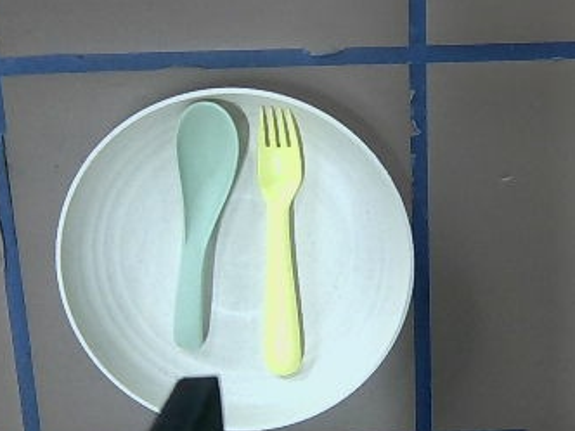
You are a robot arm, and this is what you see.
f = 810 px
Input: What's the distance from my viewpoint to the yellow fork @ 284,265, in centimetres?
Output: 47.5
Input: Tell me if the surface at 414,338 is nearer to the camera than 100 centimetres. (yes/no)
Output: Yes
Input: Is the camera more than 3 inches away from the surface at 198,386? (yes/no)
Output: Yes
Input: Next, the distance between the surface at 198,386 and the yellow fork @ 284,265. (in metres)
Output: 0.334
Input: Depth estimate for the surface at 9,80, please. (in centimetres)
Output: 47.6
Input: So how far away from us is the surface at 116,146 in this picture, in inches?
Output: 18.6
